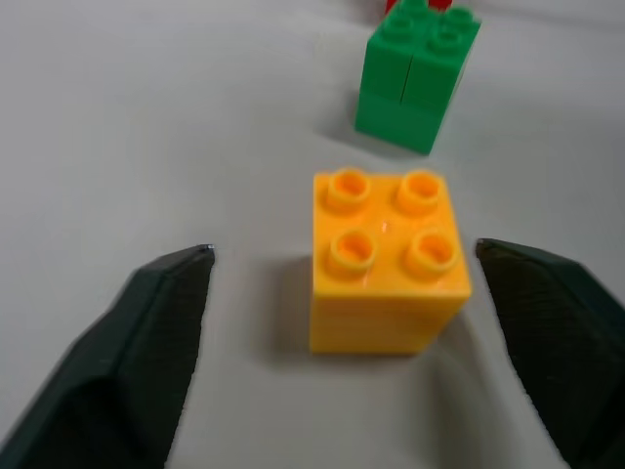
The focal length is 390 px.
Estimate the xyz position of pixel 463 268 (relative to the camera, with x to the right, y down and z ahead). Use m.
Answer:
(0.032, 0.007, 0.082)

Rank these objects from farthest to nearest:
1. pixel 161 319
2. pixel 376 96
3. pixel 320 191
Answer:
pixel 376 96
pixel 320 191
pixel 161 319

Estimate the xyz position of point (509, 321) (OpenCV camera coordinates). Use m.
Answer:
(0.045, 0.020, 0.088)

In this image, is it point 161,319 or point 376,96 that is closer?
point 161,319

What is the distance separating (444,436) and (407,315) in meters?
0.033

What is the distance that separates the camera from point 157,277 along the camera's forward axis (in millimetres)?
72

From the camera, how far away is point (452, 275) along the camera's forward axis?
0.081 m

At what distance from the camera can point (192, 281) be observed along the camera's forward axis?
0.278 ft

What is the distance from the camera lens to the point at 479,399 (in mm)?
98

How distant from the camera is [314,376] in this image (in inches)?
3.90

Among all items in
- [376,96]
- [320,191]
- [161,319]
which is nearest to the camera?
[161,319]

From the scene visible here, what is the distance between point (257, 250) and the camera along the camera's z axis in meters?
0.124

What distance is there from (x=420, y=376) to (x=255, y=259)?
0.059m

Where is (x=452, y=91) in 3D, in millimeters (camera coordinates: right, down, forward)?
(47, -48, 128)

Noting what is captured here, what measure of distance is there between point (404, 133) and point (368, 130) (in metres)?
0.014

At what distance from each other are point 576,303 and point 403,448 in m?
0.052

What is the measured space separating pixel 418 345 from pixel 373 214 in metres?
0.035

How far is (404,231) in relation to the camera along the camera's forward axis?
8.9 cm

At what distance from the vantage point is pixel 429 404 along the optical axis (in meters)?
0.096

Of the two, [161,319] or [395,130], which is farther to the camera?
[395,130]

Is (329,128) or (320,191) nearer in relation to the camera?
(320,191)

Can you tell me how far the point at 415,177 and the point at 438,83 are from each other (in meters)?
0.053

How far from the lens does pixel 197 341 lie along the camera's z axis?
84 mm
